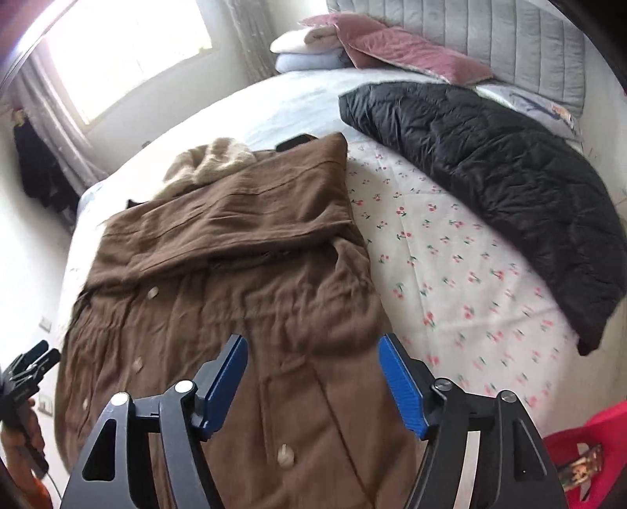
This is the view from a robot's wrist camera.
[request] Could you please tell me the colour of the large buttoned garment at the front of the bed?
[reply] Brown
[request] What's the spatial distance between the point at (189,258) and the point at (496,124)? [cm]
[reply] about 45.0 centimetres
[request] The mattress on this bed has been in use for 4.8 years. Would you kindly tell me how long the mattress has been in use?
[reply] 4.8 years
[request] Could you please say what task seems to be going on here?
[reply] A gripper seems to be handling or folding clothing laid out on a bed.
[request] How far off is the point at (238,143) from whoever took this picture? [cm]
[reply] about 39.8 centimetres
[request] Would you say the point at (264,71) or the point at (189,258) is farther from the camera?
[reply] the point at (264,71)
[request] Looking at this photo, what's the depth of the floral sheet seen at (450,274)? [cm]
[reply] about 21.9 centimetres
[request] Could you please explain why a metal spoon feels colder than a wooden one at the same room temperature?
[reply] Metal conducts heat away from your hand faster than wood does.
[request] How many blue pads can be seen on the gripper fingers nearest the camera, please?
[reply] Two
